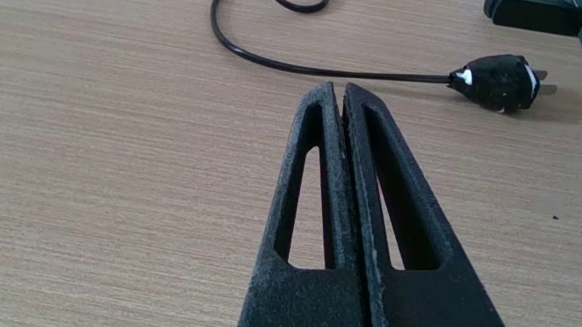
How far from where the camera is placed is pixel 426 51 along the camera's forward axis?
0.349 meters

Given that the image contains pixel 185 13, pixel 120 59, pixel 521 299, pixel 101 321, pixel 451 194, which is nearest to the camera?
pixel 101 321

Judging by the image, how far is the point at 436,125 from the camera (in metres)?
0.298

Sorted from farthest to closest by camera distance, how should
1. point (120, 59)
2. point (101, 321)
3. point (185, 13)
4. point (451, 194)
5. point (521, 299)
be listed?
point (185, 13), point (120, 59), point (451, 194), point (521, 299), point (101, 321)

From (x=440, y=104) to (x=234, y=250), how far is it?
0.155 meters

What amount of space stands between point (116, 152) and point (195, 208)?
5.0 centimetres

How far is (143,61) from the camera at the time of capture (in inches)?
12.03

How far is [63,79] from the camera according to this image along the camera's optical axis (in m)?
0.287

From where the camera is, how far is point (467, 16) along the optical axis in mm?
384

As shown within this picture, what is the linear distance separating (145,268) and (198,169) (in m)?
0.056

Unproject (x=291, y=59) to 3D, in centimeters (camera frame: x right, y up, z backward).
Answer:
(0.0, 6.3, -32.6)

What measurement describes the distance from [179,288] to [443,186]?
133 millimetres

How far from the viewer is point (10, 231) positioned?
0.221m

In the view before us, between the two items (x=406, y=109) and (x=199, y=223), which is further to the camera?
(x=406, y=109)

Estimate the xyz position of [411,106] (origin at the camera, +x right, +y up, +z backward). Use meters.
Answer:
(0.068, 0.033, -0.308)

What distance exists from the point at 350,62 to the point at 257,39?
0.059 metres

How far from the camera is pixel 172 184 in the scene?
0.812 ft

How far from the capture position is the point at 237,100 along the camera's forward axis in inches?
11.54

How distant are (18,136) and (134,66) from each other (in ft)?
0.243

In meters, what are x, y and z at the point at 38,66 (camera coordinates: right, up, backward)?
(-0.136, 0.052, -0.292)

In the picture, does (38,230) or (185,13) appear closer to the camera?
(38,230)

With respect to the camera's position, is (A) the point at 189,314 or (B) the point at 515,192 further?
(B) the point at 515,192

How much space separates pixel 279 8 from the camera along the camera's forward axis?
363 mm
